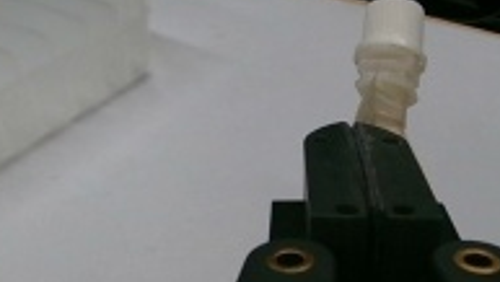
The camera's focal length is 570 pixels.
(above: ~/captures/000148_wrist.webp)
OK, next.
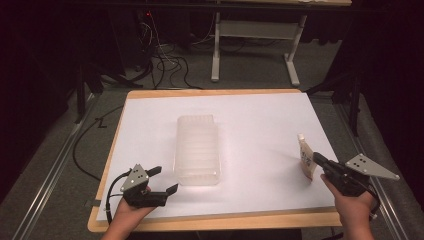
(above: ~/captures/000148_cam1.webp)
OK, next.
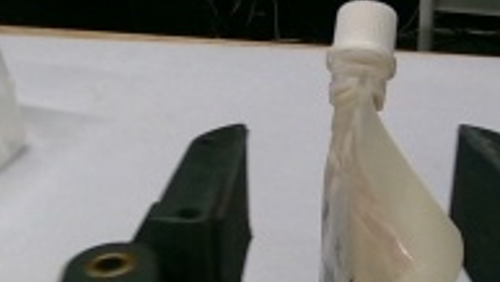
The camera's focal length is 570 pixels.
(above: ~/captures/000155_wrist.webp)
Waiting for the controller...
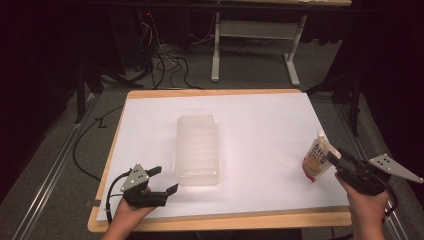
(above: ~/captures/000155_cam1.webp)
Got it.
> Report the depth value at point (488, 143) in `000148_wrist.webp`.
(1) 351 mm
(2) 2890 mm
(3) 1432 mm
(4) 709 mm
1
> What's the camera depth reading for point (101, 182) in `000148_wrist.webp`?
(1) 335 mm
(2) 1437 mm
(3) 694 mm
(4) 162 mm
1
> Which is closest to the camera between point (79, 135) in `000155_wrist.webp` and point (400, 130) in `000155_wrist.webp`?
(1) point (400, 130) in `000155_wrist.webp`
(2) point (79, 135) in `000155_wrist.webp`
1
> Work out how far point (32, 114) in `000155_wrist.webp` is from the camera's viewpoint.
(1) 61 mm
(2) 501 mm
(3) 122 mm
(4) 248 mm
2
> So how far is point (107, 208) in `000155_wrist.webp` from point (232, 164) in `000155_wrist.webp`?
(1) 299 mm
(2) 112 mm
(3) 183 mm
1
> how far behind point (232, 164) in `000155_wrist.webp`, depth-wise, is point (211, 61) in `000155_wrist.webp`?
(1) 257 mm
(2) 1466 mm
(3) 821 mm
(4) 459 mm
4
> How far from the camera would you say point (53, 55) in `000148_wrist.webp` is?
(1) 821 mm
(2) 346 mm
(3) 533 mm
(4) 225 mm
2
